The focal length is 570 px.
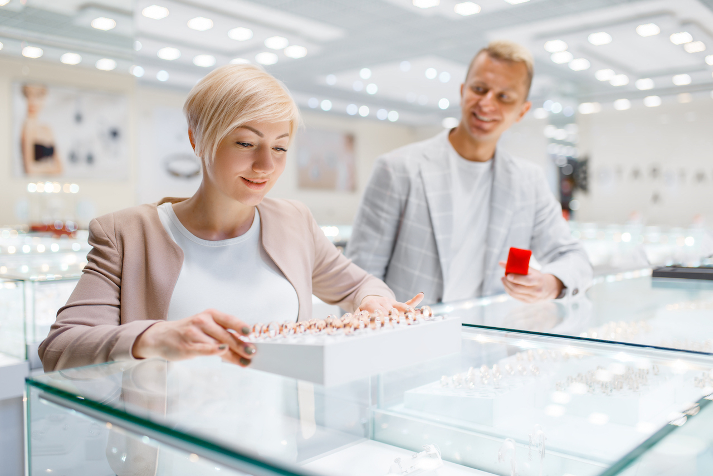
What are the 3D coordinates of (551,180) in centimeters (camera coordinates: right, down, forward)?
(347, -101, 1011)

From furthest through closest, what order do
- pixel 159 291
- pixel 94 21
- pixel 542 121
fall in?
pixel 542 121 → pixel 94 21 → pixel 159 291

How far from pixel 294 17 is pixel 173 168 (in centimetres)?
496

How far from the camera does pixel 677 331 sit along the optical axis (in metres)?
1.28

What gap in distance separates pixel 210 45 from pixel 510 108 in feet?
19.6

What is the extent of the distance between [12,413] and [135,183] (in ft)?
10.3

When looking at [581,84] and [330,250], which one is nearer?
[330,250]

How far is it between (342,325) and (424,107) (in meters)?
11.0

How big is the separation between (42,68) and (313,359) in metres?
4.87

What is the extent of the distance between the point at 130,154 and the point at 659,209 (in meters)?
8.35

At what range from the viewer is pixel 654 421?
83cm

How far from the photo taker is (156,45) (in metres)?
7.14

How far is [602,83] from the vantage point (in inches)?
344

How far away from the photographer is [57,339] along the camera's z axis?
0.97 m

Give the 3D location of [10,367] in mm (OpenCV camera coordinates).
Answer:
(-1420, 530, 2338)

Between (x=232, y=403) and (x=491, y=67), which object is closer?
(x=232, y=403)

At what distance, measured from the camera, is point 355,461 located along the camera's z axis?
2.56ft

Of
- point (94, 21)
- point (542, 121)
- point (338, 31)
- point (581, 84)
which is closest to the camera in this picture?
point (94, 21)

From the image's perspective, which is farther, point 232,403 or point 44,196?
point 44,196

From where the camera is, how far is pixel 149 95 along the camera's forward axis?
9578 mm

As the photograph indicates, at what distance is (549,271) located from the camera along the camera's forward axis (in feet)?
5.46

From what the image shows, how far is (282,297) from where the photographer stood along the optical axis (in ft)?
4.11

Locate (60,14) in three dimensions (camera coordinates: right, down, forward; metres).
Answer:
(-2.39, -1.80, 4.60)
